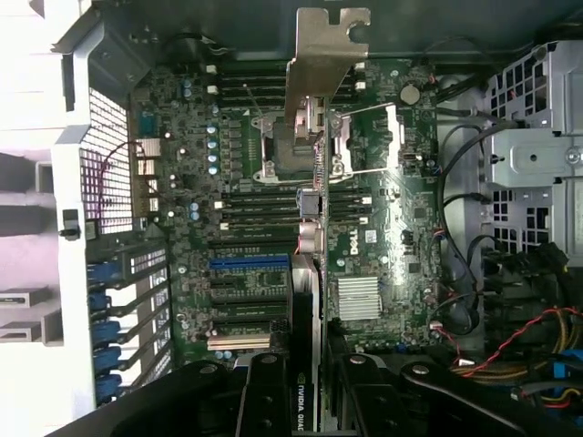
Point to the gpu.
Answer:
(309, 300)

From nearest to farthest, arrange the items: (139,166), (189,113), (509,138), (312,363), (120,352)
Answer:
(312,363), (120,352), (509,138), (139,166), (189,113)

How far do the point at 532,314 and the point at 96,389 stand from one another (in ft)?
1.13

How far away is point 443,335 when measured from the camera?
1.248ft

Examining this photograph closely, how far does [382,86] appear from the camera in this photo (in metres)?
0.37

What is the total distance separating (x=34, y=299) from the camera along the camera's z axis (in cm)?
36.3

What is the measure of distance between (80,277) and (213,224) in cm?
16.2

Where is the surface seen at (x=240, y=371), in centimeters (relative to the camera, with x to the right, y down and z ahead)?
(-1.5, 4.4, 10.5)

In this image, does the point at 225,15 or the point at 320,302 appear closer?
the point at 320,302

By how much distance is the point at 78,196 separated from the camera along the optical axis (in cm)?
21.9

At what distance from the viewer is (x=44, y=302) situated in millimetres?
381

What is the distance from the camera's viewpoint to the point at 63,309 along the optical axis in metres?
0.22

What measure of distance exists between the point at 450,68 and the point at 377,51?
0.09 meters

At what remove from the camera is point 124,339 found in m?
0.27

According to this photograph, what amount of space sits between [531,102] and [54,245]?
0.50 meters

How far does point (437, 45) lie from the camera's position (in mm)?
351

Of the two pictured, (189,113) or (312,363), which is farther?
(189,113)

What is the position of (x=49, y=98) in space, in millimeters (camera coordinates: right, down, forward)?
(-260, -134, 382)
